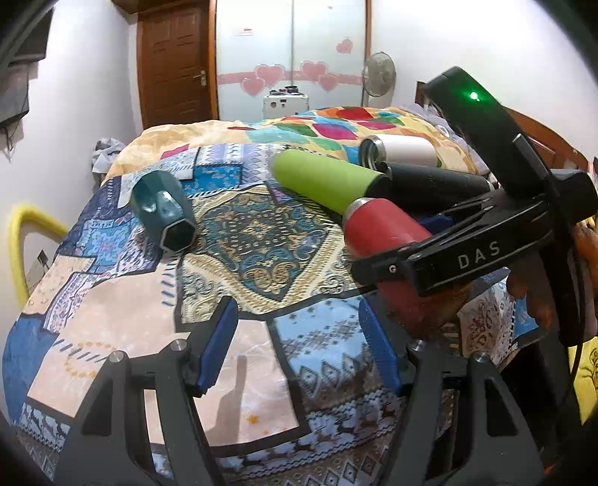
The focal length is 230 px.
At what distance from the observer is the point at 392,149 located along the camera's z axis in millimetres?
319

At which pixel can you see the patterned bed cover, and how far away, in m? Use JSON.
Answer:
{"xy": [262, 239], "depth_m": 0.244}

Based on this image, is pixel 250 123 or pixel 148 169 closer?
pixel 148 169

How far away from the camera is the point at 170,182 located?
23.4 cm

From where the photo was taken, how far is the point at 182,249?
0.741 ft

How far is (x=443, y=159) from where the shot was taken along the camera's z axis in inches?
31.49

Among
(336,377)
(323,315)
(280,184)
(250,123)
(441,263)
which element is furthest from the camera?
(250,123)

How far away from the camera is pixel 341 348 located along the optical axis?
138 mm

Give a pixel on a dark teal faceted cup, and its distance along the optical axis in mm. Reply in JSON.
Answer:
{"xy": [164, 209], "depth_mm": 204}

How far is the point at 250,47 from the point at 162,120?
4.351 ft

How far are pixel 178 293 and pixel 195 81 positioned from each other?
269.0cm

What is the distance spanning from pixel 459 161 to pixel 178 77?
269.1 cm

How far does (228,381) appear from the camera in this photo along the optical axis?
117 millimetres

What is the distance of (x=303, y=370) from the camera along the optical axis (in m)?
0.124

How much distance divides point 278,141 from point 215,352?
595 mm

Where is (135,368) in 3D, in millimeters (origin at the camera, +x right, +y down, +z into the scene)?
(-61, 47, 58)

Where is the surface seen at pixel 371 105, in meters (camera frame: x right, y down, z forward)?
(0.718, -1.354, 1.945)

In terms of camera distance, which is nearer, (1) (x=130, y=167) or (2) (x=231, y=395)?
(2) (x=231, y=395)

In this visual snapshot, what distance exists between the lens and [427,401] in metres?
0.045
